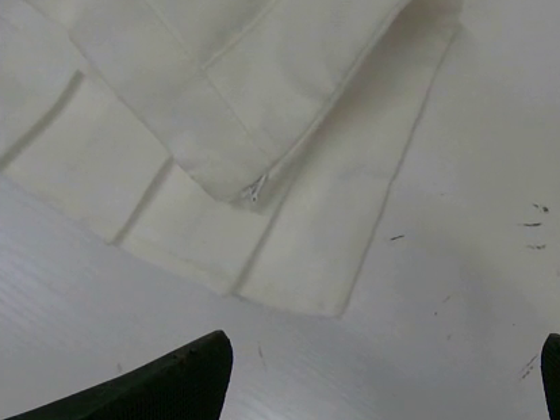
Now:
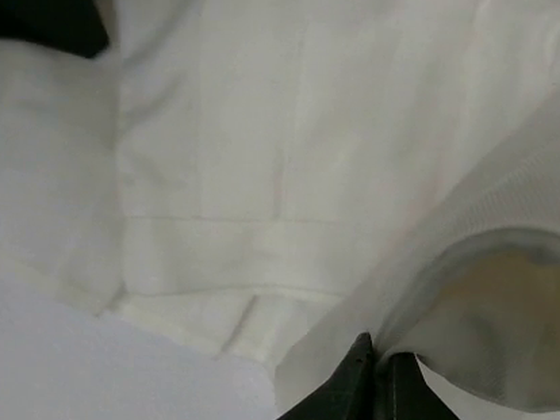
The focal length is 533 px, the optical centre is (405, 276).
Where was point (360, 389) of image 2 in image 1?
on the gripper
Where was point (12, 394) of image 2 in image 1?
out of view
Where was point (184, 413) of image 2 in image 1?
out of view
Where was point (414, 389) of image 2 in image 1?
on the gripper
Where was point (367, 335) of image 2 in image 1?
on the gripper
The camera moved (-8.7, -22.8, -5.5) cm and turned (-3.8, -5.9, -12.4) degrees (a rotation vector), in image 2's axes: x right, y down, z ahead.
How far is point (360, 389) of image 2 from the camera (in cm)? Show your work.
Match in image 1: it moves with the camera, so can't triangulate
Depth ≈ 10.1 cm
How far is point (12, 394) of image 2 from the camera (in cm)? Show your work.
Match in image 1: out of view, so can't triangulate
Depth ≈ 27.8 cm
